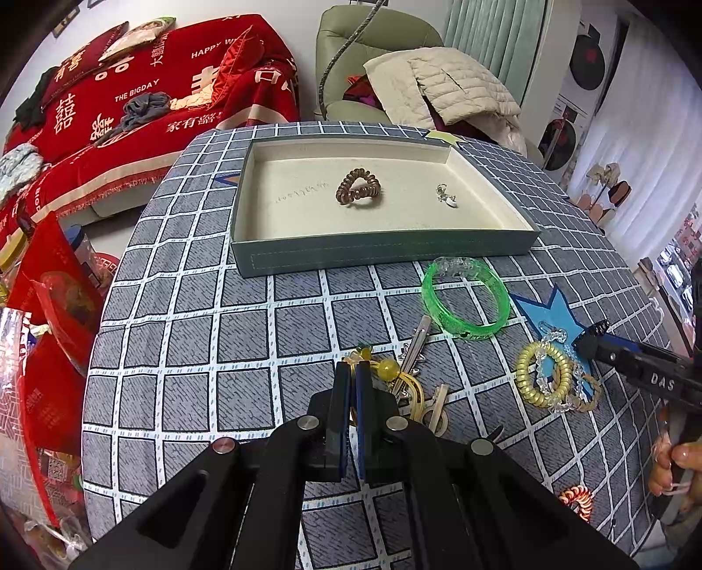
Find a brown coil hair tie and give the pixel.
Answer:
[358,187]

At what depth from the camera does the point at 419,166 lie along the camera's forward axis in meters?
0.34

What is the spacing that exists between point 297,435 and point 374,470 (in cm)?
2.4

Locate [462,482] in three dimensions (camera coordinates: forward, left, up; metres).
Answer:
(0.059, -0.030, -0.051)

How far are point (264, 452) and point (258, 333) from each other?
0.376 ft

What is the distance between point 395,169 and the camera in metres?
0.33

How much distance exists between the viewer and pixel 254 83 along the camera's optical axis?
63.5cm

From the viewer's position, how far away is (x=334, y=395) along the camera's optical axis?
9.0cm

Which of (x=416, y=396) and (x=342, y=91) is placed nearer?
(x=416, y=396)

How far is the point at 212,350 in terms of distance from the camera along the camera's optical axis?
0.507 feet

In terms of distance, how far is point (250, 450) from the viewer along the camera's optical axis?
66mm

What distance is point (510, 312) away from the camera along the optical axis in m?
0.20

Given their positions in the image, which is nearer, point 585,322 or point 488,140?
point 585,322

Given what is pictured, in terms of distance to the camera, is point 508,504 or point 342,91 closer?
point 508,504

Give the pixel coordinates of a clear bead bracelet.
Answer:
(566, 373)

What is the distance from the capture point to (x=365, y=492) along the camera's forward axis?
11.7 centimetres

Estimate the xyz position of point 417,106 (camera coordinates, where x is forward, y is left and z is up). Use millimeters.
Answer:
(617, -181, 555)

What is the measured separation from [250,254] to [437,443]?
160 mm

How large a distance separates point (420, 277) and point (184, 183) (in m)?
0.30
